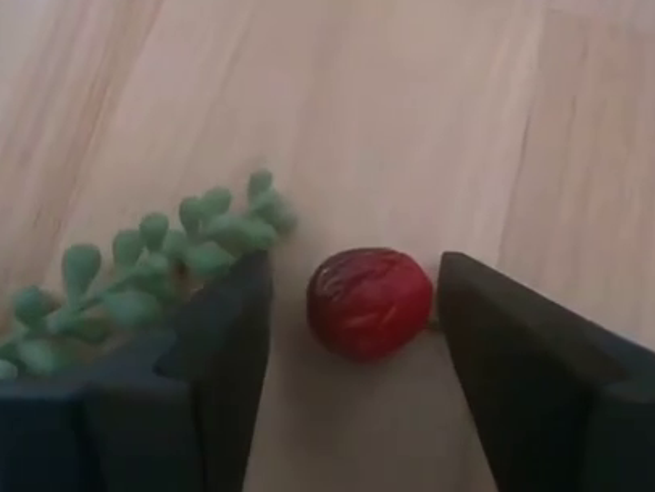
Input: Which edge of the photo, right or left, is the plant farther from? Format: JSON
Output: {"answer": "right"}
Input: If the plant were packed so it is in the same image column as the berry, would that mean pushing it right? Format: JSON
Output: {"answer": "yes"}
